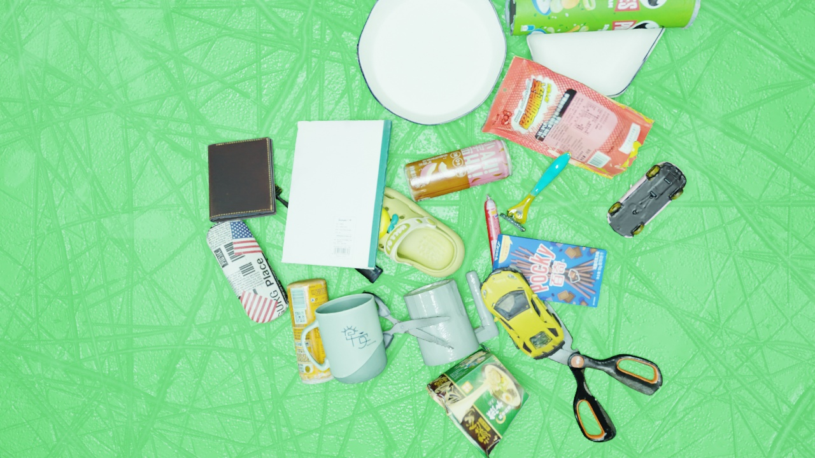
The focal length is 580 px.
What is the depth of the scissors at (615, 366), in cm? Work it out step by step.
Opposite edges: (548, 310), (661, 374)
Actual size parallel to the image plane ≈ 19.1 cm
Apparent size = √((661 − 548)² + (374 − 310)²) = 130 px
Depth = focal length × actual size / apparent size = 580 × 19.1 / 130 = 85.2 cm
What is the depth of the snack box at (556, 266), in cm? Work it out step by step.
Opposite edges: (492, 262), (601, 279)
Actual size parallel to the image plane ≈ 15.8 cm
Apparent size = √((601 − 492)² + (279 − 262)²) = 110 px
Depth = focal length × actual size / apparent size = 580 × 15.8 / 110 = 83.3 cm
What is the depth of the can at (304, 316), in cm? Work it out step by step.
Opposite edges: (305, 279), (320, 382)
Actual size parallel to the image plane ≈ 15.2 cm
Apparent size = √((320 − 305)² + (382 − 279)²) = 104 px
Depth = focal length × actual size / apparent size = 580 × 15.2 / 104 = 84.8 cm
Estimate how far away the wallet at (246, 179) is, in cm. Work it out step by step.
Opposite edges: (241, 140), (241, 218)
Actual size parallel to the image plane ≈ 11.4 cm
Apparent size = 218 − 140 = 78 px
Depth = focal length × actual size / apparent size = 580 × 11.4 / 78 = 84.8 cm
